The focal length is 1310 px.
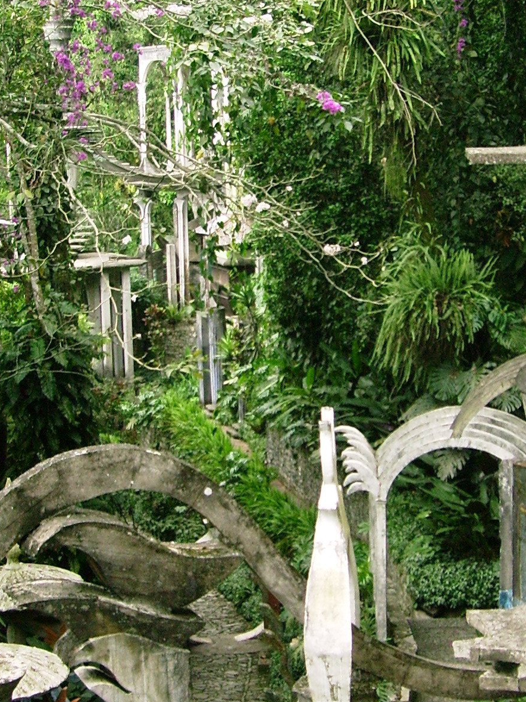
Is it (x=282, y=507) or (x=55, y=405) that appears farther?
(x=282, y=507)

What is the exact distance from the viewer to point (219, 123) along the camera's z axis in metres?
13.2

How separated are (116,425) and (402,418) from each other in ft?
10.1

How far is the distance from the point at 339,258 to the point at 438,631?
3.78 meters

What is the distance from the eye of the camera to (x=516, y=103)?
41.8ft

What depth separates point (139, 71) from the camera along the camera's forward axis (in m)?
12.3

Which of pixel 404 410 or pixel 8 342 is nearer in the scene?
pixel 8 342

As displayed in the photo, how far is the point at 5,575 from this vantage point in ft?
17.9

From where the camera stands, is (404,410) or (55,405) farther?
(404,410)

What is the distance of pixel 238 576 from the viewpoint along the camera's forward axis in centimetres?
1327

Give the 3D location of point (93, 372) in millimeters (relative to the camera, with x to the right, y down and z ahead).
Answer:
(-1362, 178, 10568)

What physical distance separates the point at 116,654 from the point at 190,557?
45 cm

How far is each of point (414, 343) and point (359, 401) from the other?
1232mm

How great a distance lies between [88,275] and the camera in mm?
17313

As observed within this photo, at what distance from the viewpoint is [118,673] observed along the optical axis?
4.73 metres

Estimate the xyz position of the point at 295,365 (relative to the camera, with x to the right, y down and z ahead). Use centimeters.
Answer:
(35, 16, 1397)

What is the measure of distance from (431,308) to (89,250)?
5.63 metres

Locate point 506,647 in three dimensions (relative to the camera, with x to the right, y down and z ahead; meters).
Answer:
(1.04, 1.26, 5.48)

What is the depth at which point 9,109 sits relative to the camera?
10424 mm

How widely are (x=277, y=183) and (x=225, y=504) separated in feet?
27.3

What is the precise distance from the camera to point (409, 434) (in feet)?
34.7
